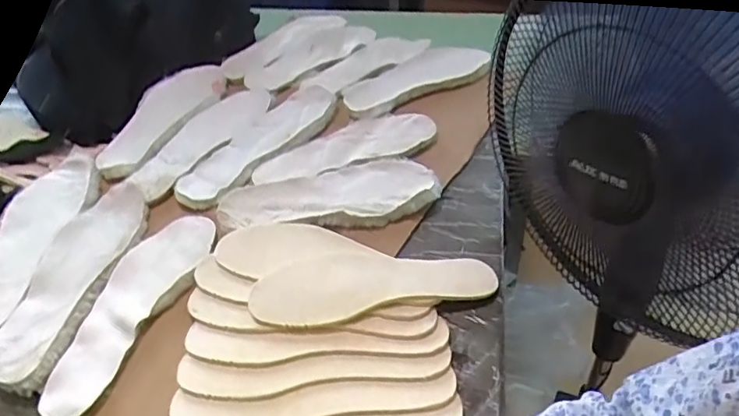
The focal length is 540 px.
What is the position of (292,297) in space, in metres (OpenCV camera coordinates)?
(-0.085, 0.099, 0.598)

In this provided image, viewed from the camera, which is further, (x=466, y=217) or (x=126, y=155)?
(x=126, y=155)

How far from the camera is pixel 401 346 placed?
1.845 ft

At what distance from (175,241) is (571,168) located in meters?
0.477

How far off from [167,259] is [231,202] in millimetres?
107

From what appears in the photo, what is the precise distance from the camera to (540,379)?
1.203m

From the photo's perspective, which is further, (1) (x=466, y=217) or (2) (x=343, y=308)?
(1) (x=466, y=217)

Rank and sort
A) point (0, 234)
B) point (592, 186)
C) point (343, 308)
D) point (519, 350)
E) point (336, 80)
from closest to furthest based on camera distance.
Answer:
point (592, 186) < point (343, 308) < point (0, 234) < point (336, 80) < point (519, 350)

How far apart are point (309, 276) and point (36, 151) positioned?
52.7 centimetres

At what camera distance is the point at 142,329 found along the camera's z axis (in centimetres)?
59.6

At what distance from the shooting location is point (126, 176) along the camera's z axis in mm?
755

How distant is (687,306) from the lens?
59.5 centimetres

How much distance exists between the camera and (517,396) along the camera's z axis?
1092mm

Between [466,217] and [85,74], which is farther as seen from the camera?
[85,74]

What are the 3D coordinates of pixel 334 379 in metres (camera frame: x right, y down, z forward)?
(-0.034, 0.170, 0.536)

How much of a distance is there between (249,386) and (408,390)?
0.513 feet

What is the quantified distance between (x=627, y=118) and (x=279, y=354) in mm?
402

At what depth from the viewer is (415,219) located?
27.45 inches

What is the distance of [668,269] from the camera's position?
58.3cm

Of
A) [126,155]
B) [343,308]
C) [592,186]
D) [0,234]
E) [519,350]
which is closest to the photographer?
[592,186]

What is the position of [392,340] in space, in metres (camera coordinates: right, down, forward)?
(0.024, 0.139, 0.565)

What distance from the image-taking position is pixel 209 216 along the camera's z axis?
704mm

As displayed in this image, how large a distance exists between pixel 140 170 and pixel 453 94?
1.701 ft
